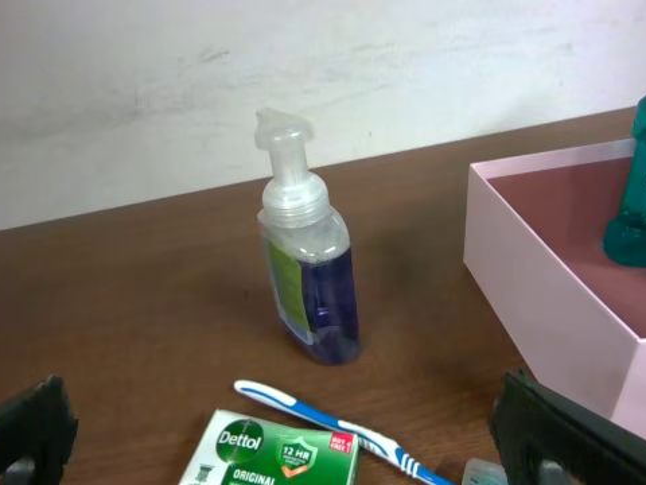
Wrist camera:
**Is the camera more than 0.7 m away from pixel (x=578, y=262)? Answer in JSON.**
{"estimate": false}

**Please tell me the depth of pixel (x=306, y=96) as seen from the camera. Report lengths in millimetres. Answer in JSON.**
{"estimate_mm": 575}

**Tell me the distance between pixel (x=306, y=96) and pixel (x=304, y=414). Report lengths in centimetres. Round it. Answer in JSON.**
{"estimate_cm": 42}

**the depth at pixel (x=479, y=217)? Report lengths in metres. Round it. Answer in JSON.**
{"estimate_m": 0.35}

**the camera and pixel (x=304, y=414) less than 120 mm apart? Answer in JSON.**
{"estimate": false}

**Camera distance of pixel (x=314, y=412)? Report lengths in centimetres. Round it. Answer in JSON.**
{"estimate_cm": 27}

